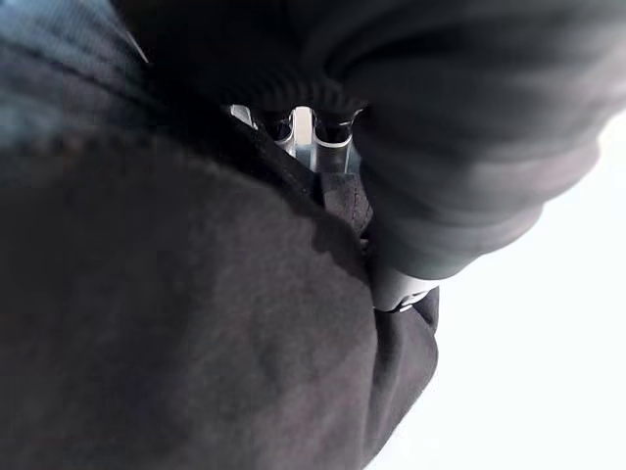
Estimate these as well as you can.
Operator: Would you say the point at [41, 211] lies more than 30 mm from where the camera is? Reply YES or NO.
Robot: YES.
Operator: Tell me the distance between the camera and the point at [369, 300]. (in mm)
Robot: 101
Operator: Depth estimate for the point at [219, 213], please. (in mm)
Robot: 85
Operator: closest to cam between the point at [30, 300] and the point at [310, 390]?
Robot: point at [30, 300]
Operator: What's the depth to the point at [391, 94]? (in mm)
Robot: 64
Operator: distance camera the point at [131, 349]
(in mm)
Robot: 70
